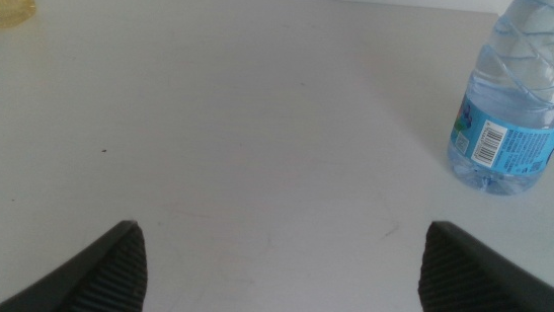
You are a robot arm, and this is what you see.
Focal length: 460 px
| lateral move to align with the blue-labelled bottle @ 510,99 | 14.6 centimeters right |
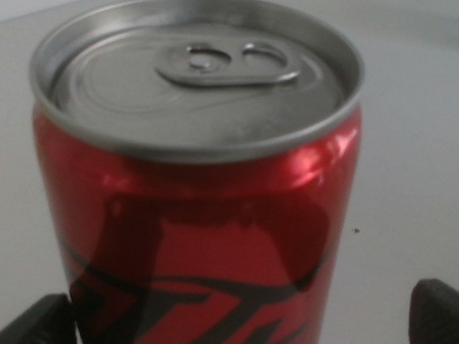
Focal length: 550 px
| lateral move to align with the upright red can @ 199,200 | 0.9 centimeters left |
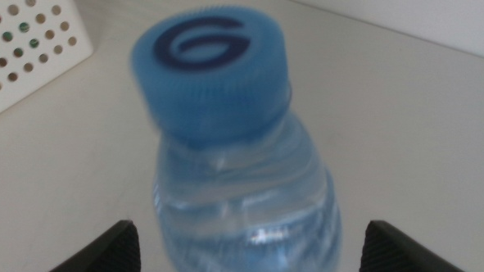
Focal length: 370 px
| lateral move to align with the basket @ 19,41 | 19.4 centimeters left |
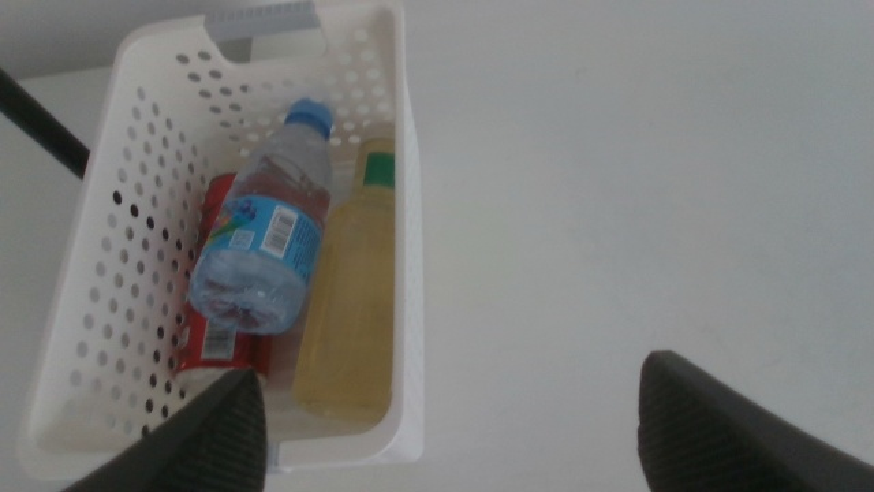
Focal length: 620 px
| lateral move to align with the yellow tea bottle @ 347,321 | 5.9 centimeters left |
